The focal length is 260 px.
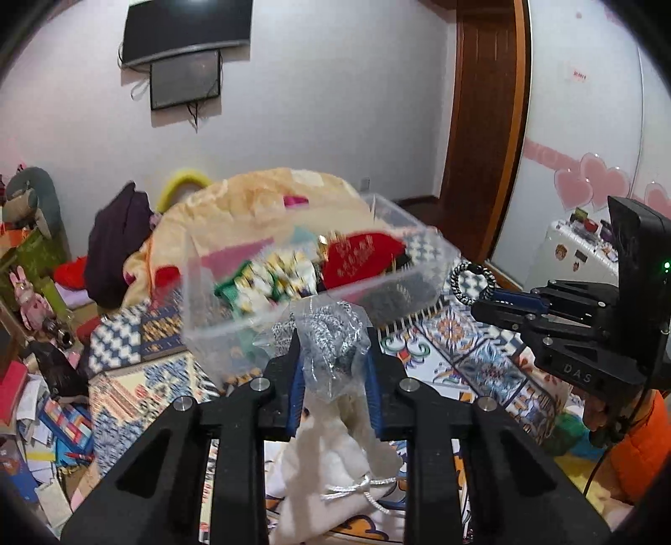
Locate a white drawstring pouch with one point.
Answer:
[336,478]

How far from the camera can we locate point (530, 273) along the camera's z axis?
2.554ft

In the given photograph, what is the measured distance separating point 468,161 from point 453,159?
177 millimetres

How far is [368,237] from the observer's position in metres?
0.225

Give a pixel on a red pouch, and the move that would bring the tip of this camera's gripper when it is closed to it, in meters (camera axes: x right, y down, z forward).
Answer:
(363,258), offset (0.024, -0.045, 0.090)

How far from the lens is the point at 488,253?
1373 mm

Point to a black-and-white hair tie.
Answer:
(472,283)

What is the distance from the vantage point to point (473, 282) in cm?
32.0

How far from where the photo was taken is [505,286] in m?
1.286

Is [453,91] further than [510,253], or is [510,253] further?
[453,91]

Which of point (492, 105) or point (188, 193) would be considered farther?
point (492, 105)

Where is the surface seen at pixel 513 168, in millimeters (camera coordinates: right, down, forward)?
(928, -534, 1041)

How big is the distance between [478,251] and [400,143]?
1.061m

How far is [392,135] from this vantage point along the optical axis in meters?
1.805

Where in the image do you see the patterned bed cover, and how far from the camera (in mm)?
[474, 356], 228 mm

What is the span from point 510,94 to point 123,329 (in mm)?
2354

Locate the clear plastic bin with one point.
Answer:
[415, 235]

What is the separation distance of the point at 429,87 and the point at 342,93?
0.879 meters

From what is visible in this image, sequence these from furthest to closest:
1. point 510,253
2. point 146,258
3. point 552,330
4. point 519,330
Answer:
1. point 510,253
2. point 146,258
3. point 519,330
4. point 552,330

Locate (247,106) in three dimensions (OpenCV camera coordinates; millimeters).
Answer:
(-515, -955, 1214)

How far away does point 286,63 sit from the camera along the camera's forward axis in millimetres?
1154

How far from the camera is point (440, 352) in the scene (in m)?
0.232
